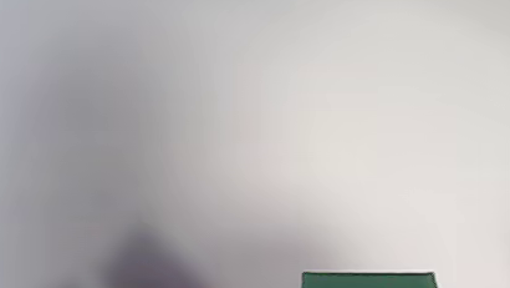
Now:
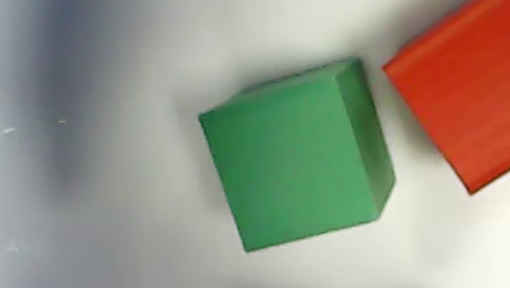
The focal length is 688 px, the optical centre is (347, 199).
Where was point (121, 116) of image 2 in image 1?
out of view
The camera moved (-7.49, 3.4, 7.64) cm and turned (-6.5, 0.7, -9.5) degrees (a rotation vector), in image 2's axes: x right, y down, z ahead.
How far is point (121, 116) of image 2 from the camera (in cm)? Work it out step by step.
Same point in image 1: out of view, so can't triangulate
Estimated depth ≈ 11.7 cm
